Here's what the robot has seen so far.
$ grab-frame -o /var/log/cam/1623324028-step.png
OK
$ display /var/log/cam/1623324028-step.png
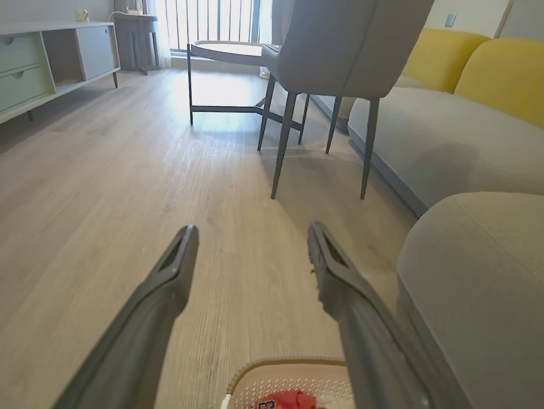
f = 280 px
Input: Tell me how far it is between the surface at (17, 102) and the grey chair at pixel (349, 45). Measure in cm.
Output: Around 157 cm, point to point.
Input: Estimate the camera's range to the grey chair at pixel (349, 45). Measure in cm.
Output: Roughly 82 cm.
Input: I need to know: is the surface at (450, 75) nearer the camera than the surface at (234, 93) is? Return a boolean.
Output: true
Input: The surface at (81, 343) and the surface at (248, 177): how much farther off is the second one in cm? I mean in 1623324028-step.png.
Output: Roughly 68 cm farther from the camera.
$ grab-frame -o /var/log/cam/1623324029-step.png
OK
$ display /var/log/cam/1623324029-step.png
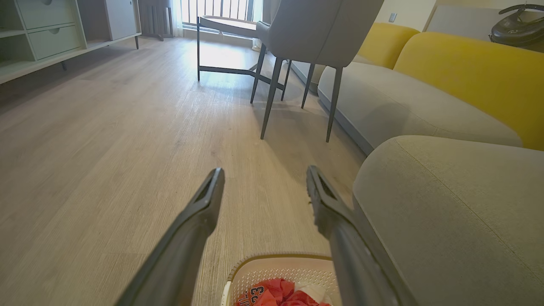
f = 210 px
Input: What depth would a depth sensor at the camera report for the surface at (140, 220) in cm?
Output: Close to 62 cm.
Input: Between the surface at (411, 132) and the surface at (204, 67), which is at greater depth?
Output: The surface at (204, 67) is deeper.
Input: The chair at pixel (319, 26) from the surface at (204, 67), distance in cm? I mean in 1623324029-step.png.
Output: They're about 112 cm apart.
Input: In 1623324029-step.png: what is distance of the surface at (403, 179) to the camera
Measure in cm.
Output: Its depth is about 51 cm.
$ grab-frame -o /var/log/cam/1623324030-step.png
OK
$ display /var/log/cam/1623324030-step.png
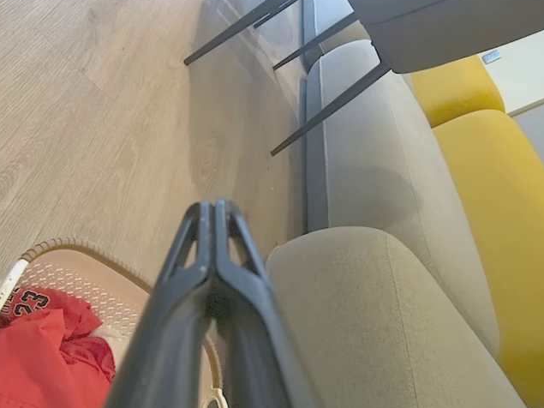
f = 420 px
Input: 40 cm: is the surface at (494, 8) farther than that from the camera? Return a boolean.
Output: true
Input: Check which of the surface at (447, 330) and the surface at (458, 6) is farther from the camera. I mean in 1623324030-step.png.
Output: The farther one is the surface at (458, 6).
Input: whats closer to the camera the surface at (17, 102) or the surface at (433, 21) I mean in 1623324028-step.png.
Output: It's the surface at (17, 102).
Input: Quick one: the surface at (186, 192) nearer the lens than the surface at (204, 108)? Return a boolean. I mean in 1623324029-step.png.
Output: true
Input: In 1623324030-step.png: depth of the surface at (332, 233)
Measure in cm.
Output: I'd estimate 77 cm.
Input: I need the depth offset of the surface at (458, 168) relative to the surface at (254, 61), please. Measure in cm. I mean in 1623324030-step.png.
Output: That's about 45 cm.
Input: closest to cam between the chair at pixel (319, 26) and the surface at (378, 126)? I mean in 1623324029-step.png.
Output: Pretty sure it's the chair at pixel (319, 26).
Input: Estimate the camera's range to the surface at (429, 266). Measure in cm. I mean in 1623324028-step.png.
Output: I'd estimate 59 cm.
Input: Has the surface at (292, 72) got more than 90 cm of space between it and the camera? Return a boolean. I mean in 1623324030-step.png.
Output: true
